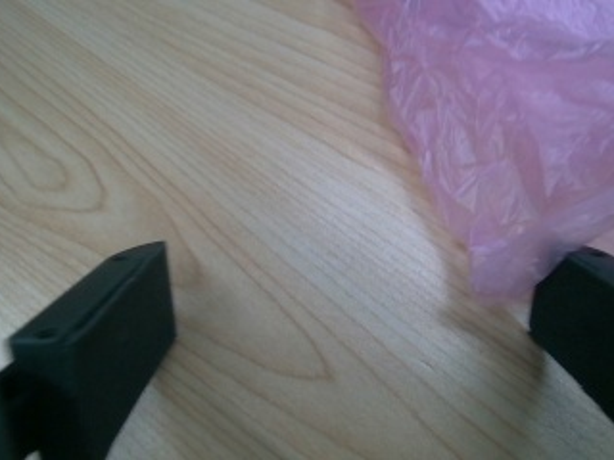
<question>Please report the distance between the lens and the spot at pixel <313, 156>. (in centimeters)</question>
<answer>The camera is 12.3 cm from the spot at pixel <313, 156>.</answer>
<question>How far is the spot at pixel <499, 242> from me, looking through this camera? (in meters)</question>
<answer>I'd say 0.091 m.</answer>
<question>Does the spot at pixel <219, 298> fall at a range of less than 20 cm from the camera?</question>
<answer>Yes.</answer>
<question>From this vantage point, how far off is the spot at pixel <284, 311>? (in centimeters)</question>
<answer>Looks like 9.9 cm.</answer>
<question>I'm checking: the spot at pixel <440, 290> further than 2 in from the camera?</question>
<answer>Yes.</answer>
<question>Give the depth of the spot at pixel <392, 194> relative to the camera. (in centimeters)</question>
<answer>Its depth is about 11.5 cm.</answer>
